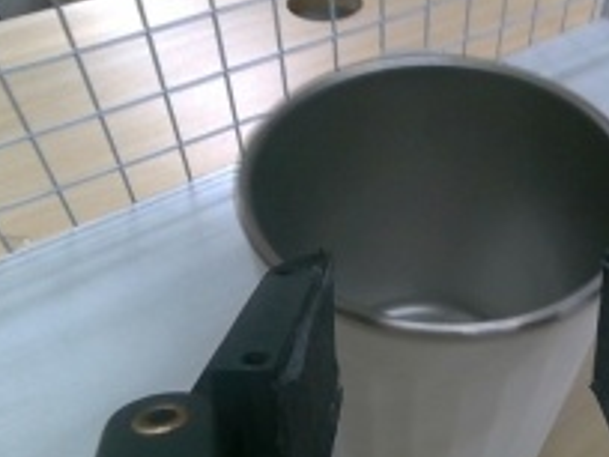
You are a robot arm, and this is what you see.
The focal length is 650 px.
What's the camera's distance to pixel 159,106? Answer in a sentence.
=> The distance between the lens and pixel 159,106 is 35.7 centimeters.
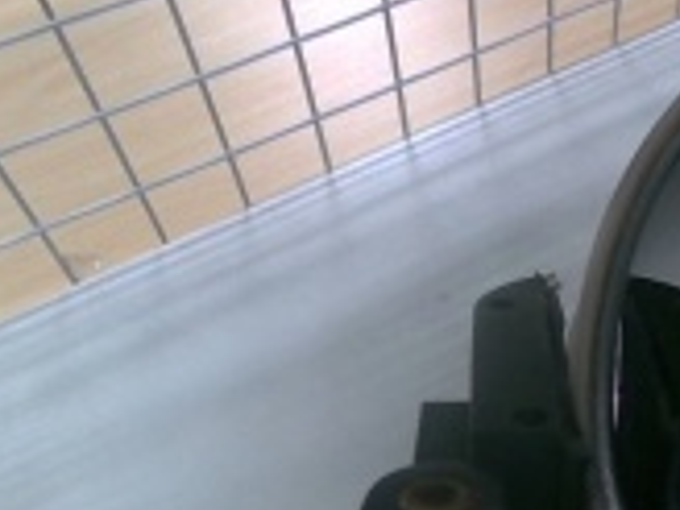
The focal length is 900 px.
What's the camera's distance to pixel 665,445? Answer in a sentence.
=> The distance between the lens and pixel 665,445 is 7.7 centimeters.
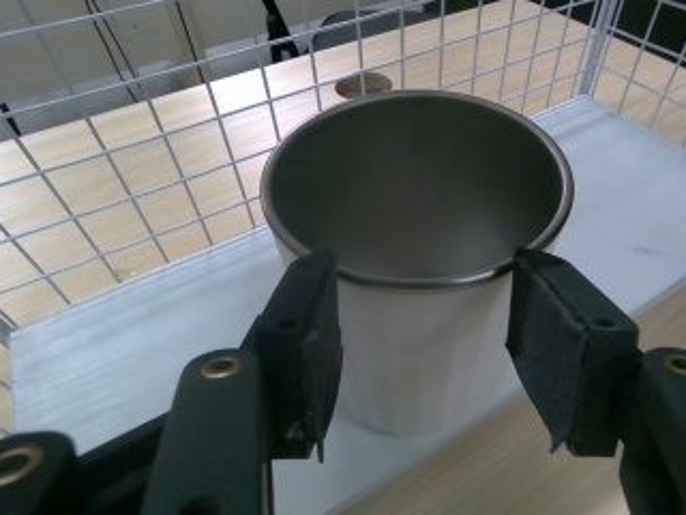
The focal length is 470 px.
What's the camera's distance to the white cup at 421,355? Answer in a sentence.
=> The distance between the lens and the white cup at 421,355 is 12.1 centimeters.
